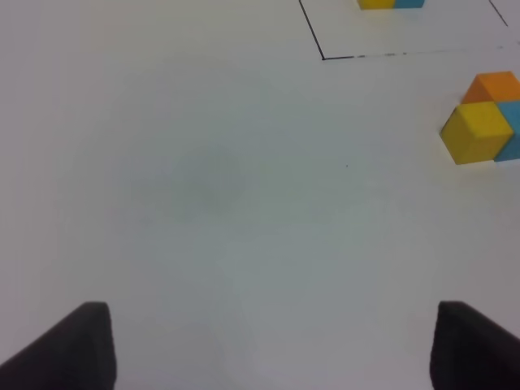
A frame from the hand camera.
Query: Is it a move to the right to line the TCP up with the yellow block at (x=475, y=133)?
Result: yes
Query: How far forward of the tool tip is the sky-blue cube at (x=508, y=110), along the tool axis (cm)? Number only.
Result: 33.6
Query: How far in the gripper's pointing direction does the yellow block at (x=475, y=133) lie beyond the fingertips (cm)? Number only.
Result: 31.9
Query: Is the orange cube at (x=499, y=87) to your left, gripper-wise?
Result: no
